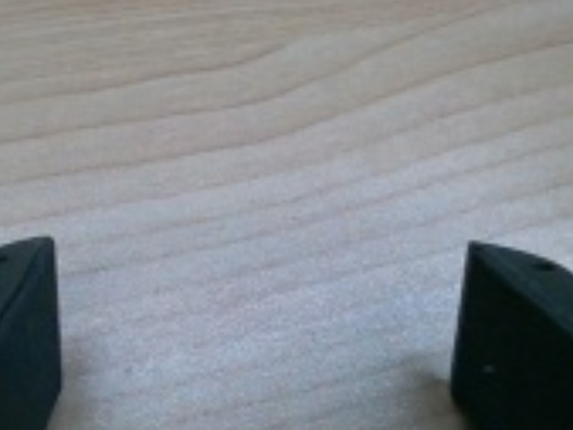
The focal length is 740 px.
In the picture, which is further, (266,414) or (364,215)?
(364,215)

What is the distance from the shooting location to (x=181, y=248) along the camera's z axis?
119 mm

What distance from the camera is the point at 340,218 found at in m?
0.126

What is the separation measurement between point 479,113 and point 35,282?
0.092m

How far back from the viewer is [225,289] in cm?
11.6

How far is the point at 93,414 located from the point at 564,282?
64mm

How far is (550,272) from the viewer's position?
8.8cm

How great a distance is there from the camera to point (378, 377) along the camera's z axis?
0.111 meters

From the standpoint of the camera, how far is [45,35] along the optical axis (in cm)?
14.1

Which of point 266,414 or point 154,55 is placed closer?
point 266,414

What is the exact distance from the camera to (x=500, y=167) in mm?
135

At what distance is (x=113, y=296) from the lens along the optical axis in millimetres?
113

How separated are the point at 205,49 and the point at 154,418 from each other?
0.073m

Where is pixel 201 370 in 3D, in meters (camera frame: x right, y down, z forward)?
(-0.013, 0.023, 0.108)

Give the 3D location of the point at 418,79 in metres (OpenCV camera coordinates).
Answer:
(0.024, -0.025, 0.145)

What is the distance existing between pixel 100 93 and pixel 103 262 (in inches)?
1.41

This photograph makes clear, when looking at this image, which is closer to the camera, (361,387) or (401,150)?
(361,387)

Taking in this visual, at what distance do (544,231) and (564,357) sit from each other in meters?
0.056

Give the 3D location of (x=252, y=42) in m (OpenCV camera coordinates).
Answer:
(-0.007, -0.033, 0.145)

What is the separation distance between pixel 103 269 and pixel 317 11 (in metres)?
0.071

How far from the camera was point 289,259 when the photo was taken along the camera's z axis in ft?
0.394

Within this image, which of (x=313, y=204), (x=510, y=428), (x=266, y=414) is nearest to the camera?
(x=510, y=428)

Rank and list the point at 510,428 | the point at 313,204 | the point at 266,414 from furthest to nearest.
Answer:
the point at 313,204, the point at 266,414, the point at 510,428
